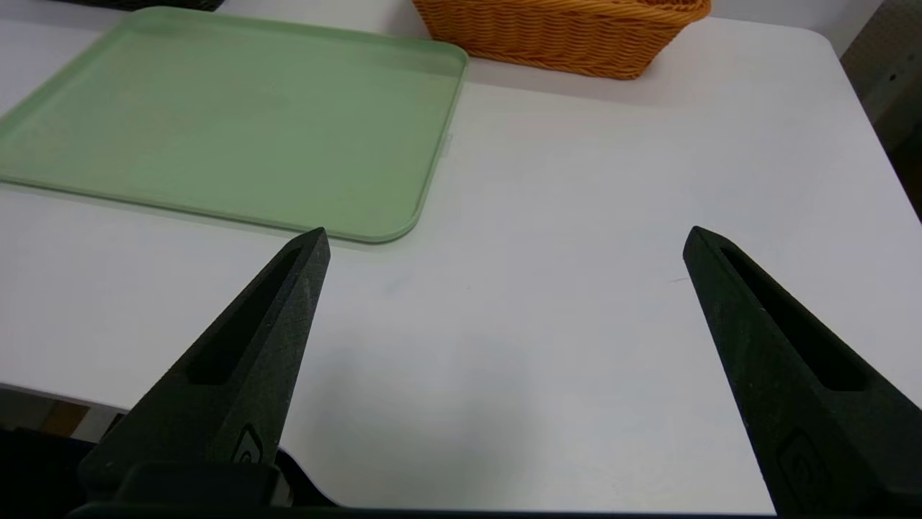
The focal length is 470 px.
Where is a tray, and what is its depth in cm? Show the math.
Position in the image: (217, 122)
Endpoints: (46, 83), (442, 149)
Apparent size = √((442 - 46)² + (149 - 83)²) = 401 px
Actual size ≈ 38.5 cm
Distance from the camera = focal length × actual size / apparent size = 470 × 38.5 / 401 = 45.1 cm
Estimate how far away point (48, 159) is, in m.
0.390
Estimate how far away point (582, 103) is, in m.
0.459
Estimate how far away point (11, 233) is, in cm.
34.6
